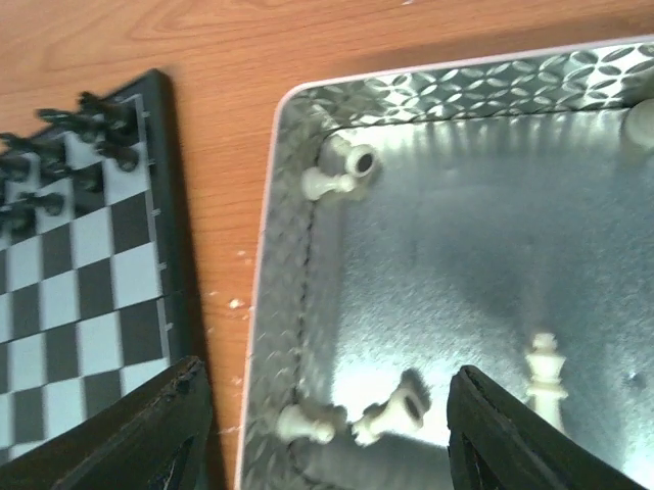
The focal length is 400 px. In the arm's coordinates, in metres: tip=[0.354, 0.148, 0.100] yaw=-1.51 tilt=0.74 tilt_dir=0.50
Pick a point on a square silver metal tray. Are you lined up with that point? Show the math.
Square silver metal tray: pixel (503, 222)
Where the gripper would land, going straight down: (407, 348)
Gap right in the image ≈ 0.043 m
Gap up in the image ≈ 0.052 m
Image right, in the arm's axes = (cos(yaw), sin(yaw)) = (cos(-1.51), sin(-1.51)) = (0.061, -0.998)
Image up, in the arm's axes = (-sin(yaw), cos(yaw)) = (0.998, 0.061)
Move = gap right × image right + gap up × image up = 0.043 × (0.061, -0.998) + 0.052 × (0.998, 0.061) = (0.055, -0.040) m
New position = tip + move = (0.354, 0.148) + (0.055, -0.040) = (0.409, 0.108) m
Distance to move = √(0.055² + (-0.040)²) = 0.068 m
Lined up (within 0.02 m)? 0.068 ≥ 0.02, so no
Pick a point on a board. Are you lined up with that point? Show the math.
Board: pixel (100, 298)
Where the gripper would land, going straight down: (407, 348)
Gap right in the image ≈ -0.175 m
Gap up in the image ≈ 0.025 m
Image right, in the arm's axes = (cos(yaw), sin(yaw)) = (cos(-1.51), sin(-1.51)) = (0.061, -0.998)
Image up, in the arm's axes = (-sin(yaw), cos(yaw)) = (0.998, 0.061)
Move = gap right × image right + gap up × image up = -0.175 × (0.061, -0.998) + 0.025 × (0.998, 0.061) = (0.014, 0.176) m
New position = tip + move = (0.354, 0.148) + (0.014, 0.176) = (0.368, 0.324) m
Distance to move = √(0.014² + 0.176²) = 0.177 m
Lined up (within 0.02 m)? 0.177 ≥ 0.02, so no
